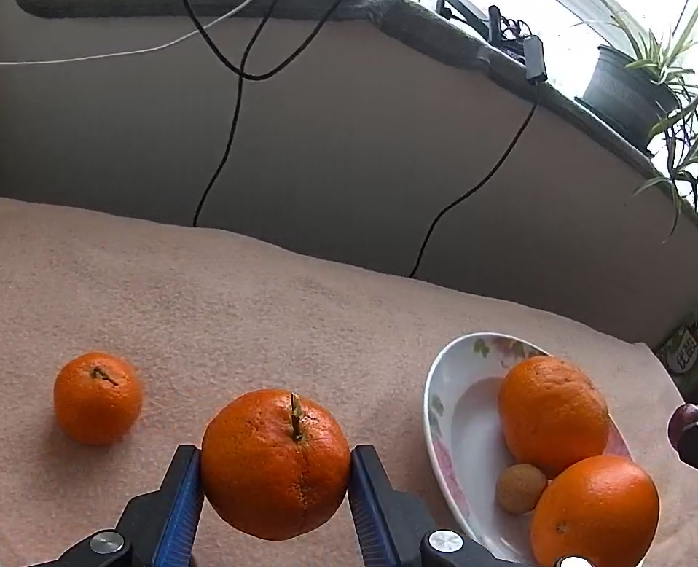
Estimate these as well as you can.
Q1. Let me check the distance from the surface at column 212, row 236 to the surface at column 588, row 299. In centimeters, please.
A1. Straight line: 58.5 centimeters.

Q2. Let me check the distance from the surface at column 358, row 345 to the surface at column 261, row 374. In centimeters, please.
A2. Straight line: 6.8 centimeters.

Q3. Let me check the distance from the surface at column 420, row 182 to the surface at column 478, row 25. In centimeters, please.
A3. Straight line: 36.2 centimeters.

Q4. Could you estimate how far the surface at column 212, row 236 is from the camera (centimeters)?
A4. The camera is 28.3 centimeters from the surface at column 212, row 236.

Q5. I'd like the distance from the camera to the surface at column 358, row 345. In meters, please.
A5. About 0.262 meters.

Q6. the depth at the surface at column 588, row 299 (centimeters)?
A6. Approximately 63.3 centimeters.

